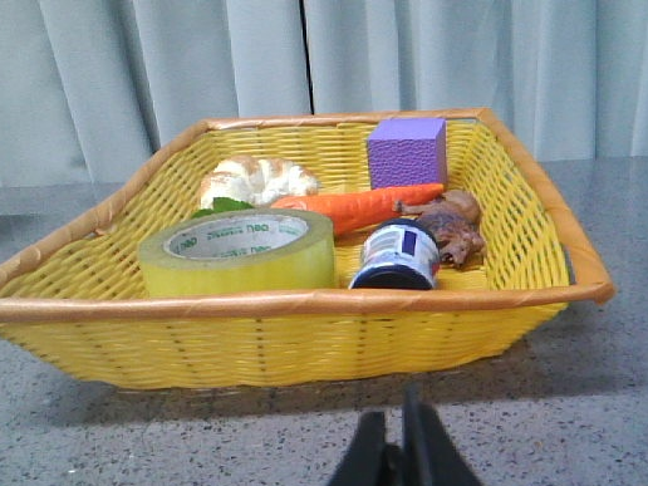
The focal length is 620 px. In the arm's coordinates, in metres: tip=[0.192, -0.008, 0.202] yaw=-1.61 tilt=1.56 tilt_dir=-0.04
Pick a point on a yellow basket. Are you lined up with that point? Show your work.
Yellow basket: pixel (291, 335)
Going straight down, the gripper lands: below the picture
Gap right in the picture ≈ -0.050 m
Gap up in the picture ≈ 0.147 m
Picture right, in the arm's axes = (cos(yaw), sin(yaw)) = (cos(-1.61), sin(-1.61)) = (-0.039, -0.999)
Picture up, in the arm's axes = (-sin(yaw), cos(yaw)) = (0.999, -0.039)
Move = gap right * picture right + gap up * picture up = -0.050 * (-0.039, -0.999) + 0.147 * (0.999, -0.039) = (0.149, 0.044) m
Goal = tip + move = (0.192, -0.008) + (0.149, 0.044) = (0.341, 0.036) m
Length of the move = sqrt(0.149^2 + 0.044^2) = 0.155 m
Lined up (within 0.02 m)? 0.155 >= 0.02, so no
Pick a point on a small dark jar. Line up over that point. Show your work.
Small dark jar: pixel (397, 256)
Going straight down, the gripper lands: below the picture
Gap right in the picture ≈ -0.002 m
Gap up in the picture ≈ 0.209 m
Picture right, in the arm's axes = (cos(yaw), sin(yaw)) = (cos(-1.61), sin(-1.61)) = (-0.039, -0.999)
Picture up, in the arm's axes = (-sin(yaw), cos(yaw)) = (0.999, -0.039)
Move = gap right * picture right + gap up * picture up = -0.002 * (-0.039, -0.999) + 0.209 * (0.999, -0.039) = (0.209, -0.006) m
Goal = tip + move = (0.192, -0.008) + (0.209, -0.006) = (0.401, -0.014) m
Length of the move = sqrt(0.209^2 + (-0.006)^2) = 0.209 m
Already lined up (within 0.02 m)? 0.209 >= 0.02, so no
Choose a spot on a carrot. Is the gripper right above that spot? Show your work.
Carrot: pixel (356, 205)
Going straight down, the gripper lands: below the picture
Gap right in the picture ≈ -0.034 m
Gap up in the picture ≈ 0.363 m
Picture right, in the arm's axes = (cos(yaw), sin(yaw)) = (cos(-1.61), sin(-1.61)) = (-0.039, -0.999)
Picture up, in the arm's axes = (-sin(yaw), cos(yaw)) = (0.999, -0.039)
Move = gap right * picture right + gap up * picture up = -0.034 * (-0.039, -0.999) + 0.363 * (0.999, -0.039) = (0.364, 0.020) m
Goal = tip + move = (0.192, -0.008) + (0.364, 0.020) = (0.556, 0.012) m
Length of the move = sqrt(0.364^2 + 0.020^2) = 0.365 m
Lined up (within 0.02 m)? 0.365 >= 0.02, so no
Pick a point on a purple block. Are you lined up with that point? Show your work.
Purple block: pixel (407, 153)
Going straight down, the gripper lands: below the picture
Gap right in the picture ≈ 0.009 m
Gap up in the picture ≈ 0.418 m
Picture right, in the arm's axes = (cos(yaw), sin(yaw)) = (cos(-1.61), sin(-1.61)) = (-0.039, -0.999)
Picture up, in the arm's axes = (-sin(yaw), cos(yaw)) = (0.999, -0.039)
Move = gap right * picture right + gap up * picture up = 0.009 * (-0.039, -0.999) + 0.418 * (0.999, -0.039) = (0.417, -0.025) m
Goal = tip + move = (0.192, -0.008) + (0.417, -0.025) = (0.609, -0.033) m
Length of the move = sqrt(0.417^2 + (-0.025)^2) = 0.418 m
Lined up (within 0.02 m)? 0.418 >= 0.02, so no
